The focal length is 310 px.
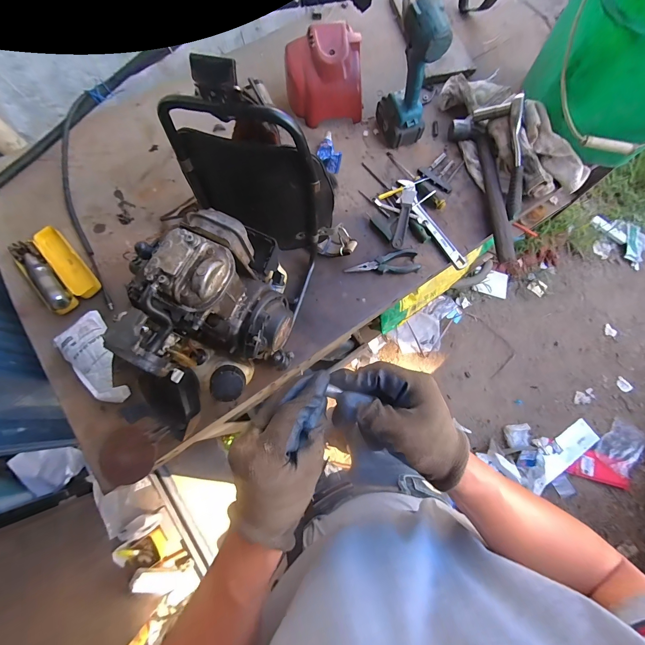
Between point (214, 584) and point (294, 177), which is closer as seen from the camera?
point (214, 584)

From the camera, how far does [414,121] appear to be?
691mm

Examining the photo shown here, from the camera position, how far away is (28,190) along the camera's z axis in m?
0.706

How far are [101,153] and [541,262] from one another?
1851 mm

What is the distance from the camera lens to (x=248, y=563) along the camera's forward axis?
25.5cm

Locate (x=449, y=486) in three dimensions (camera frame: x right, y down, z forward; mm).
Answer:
(111, 143, 268)

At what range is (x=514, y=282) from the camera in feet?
5.078

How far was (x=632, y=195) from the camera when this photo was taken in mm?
1768

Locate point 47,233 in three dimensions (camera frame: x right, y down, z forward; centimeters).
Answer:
(-57.3, -18.5, 64.1)

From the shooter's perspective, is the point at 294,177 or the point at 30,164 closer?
the point at 294,177

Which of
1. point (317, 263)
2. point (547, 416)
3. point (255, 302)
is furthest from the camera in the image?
point (547, 416)

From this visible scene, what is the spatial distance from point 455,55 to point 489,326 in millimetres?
1112

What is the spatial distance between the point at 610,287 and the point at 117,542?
2.427 m

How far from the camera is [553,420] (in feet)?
4.510

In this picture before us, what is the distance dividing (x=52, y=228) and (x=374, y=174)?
0.710m

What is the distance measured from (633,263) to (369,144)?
1.783 meters

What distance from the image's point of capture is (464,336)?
147.2 cm

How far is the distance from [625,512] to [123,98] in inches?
86.17

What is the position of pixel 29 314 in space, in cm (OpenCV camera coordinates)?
(-57.4, -1.6, 60.1)

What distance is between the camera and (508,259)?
648mm

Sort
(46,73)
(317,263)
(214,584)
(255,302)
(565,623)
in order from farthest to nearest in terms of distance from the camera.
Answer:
1. (46,73)
2. (317,263)
3. (255,302)
4. (214,584)
5. (565,623)

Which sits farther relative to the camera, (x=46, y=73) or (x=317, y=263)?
(x=46, y=73)

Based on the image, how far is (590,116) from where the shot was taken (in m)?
0.630
